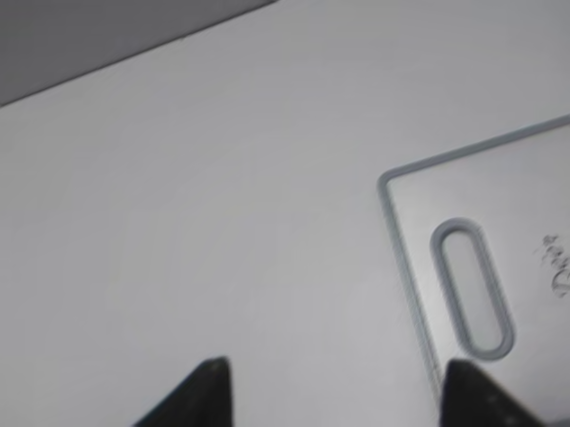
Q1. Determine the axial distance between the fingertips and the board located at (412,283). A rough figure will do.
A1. 30 cm.

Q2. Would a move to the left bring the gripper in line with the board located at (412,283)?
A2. No.

